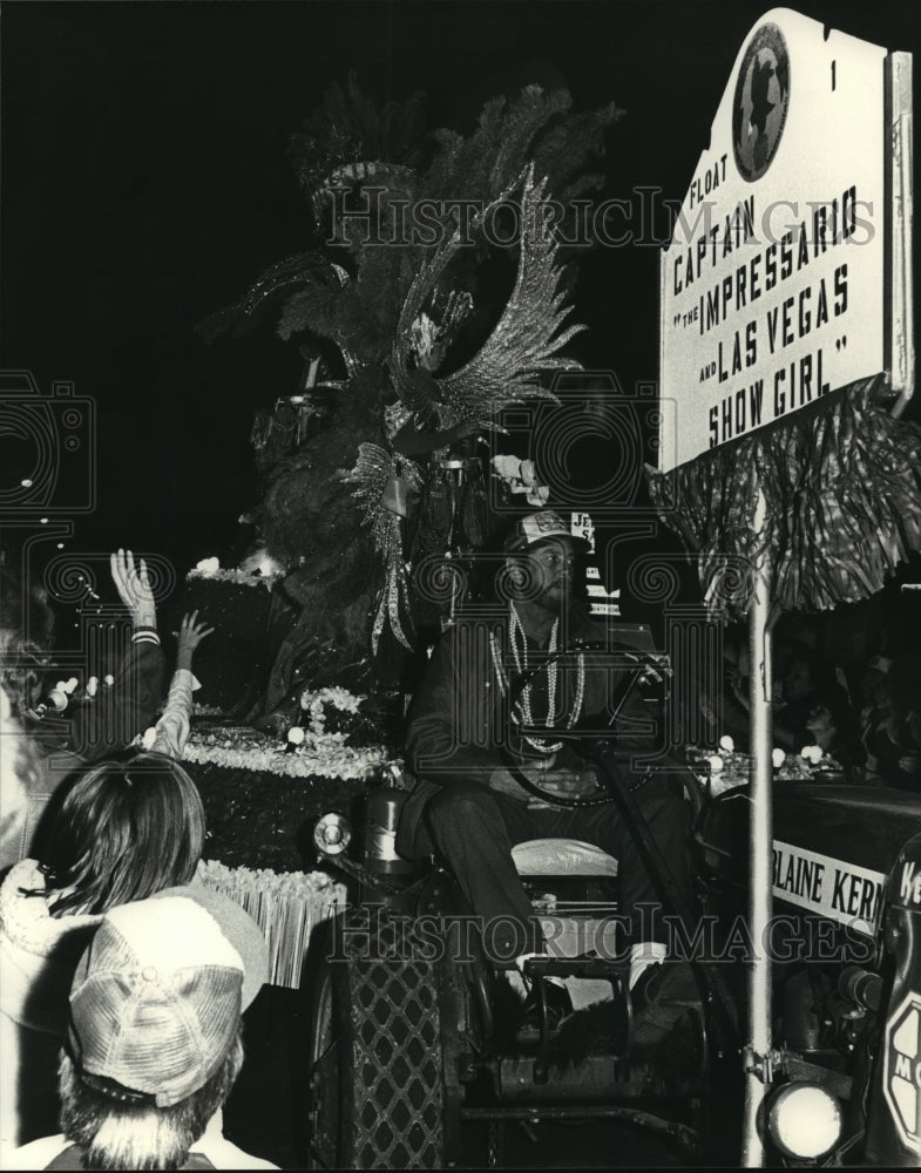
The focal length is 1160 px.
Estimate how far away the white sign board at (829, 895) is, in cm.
280.3
